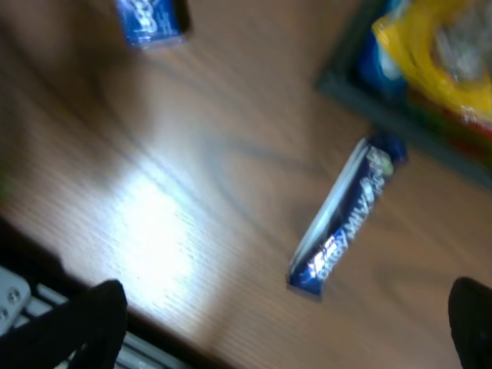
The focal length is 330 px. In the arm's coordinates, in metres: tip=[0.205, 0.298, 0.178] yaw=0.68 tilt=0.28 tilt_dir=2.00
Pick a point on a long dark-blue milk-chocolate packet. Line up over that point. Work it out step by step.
Long dark-blue milk-chocolate packet: pixel (377, 158)
Spot straight below the gripper: (267, 189)
Offset right in the image ≈ 0.085 m
Offset up in the image ≈ 0.028 m
Image right, in the arm's axes = (cos(yaw), sin(yaw)) = (cos(0.68), sin(0.68)) = (0.778, 0.629)
Image up, in the arm's axes = (-sin(yaw), cos(yaw)) = (-0.629, 0.778)
Move = offset right × image right + offset up × image up = 0.085 × (0.778, 0.629) + 0.028 × (-0.629, 0.778) = (0.049, 0.075) m
Target = tip + move = (0.205, 0.298) + (0.049, 0.075) = (0.254, 0.373) m
Length of the move = √(0.049² + 0.075²) = 0.090 m
Lined up to begin with (within 0.02 m)? 0.090 ≥ 0.02, so no
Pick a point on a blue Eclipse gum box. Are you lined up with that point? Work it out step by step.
Blue Eclipse gum box: pixel (154, 30)
Spot straight below the gripper: (267, 189)
Offset right in the image ≈ -0.080 m
Offset up in the image ≈ 0.119 m
Image right, in the arm's axes = (cos(yaw), sin(yaw)) = (cos(0.68), sin(0.68)) = (0.778, 0.629)
Image up, in the arm's axes = (-sin(yaw), cos(yaw)) = (-0.629, 0.778)
Move = offset right × image right + offset up × image up = -0.080 × (0.778, 0.629) + 0.119 × (-0.629, 0.778) = (-0.137, 0.042) m
Target = tip + move = (0.205, 0.298) + (-0.137, 0.042) = (0.068, 0.340) m
Length of the move = √((-0.137)² + 0.042²) = 0.143 m
Lined up (within 0.02 m)? 0.143 ≥ 0.02, so no
